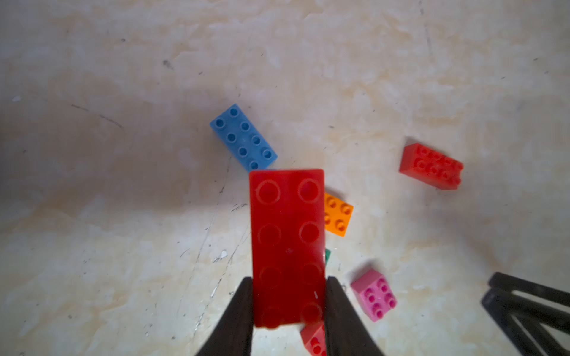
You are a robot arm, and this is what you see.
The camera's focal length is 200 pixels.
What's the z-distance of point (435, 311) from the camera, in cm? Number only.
22.9
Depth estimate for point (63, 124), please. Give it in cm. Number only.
17.9
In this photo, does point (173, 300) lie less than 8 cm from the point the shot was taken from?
no
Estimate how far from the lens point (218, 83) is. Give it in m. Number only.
0.208
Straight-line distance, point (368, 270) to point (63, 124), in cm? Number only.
32.4
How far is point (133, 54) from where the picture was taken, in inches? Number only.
7.7
